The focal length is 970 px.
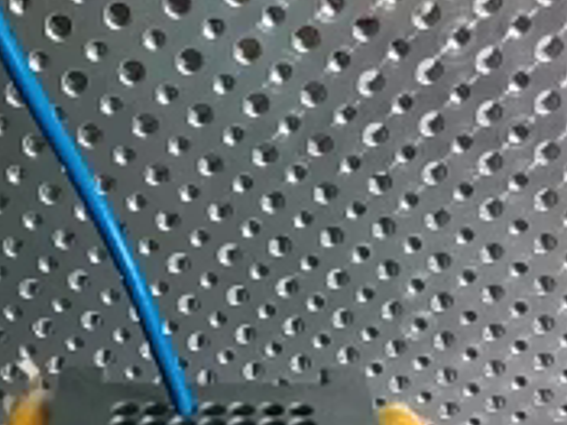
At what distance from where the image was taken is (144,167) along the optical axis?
354mm

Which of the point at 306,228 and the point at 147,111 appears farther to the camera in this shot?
the point at 306,228

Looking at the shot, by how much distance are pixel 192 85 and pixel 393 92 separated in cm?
7.0

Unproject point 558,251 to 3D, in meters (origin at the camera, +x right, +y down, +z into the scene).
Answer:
(0.107, 0.016, 0.391)

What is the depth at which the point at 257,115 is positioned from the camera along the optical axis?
0.348m

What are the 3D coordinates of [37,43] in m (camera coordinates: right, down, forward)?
(-0.082, -0.056, 0.326)

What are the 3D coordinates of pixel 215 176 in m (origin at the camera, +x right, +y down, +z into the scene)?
(-0.025, -0.013, 0.359)

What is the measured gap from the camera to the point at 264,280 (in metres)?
0.385

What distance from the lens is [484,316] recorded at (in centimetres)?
40.4

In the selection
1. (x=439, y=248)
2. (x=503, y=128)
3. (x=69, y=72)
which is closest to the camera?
(x=69, y=72)

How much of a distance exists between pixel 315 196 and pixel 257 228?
2.6 cm

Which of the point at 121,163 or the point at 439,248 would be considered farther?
the point at 439,248

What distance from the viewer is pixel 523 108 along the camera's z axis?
35.7 centimetres

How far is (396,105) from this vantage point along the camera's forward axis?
0.355m

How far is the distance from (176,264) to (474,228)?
116mm

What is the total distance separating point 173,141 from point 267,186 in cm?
3.9

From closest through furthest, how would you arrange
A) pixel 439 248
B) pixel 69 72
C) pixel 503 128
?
pixel 69 72
pixel 503 128
pixel 439 248

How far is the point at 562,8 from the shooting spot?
1.114ft

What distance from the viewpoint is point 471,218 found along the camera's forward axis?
37.9 cm

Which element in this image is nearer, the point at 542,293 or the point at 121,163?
the point at 121,163

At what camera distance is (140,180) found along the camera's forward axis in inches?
14.02

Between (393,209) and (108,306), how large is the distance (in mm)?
118
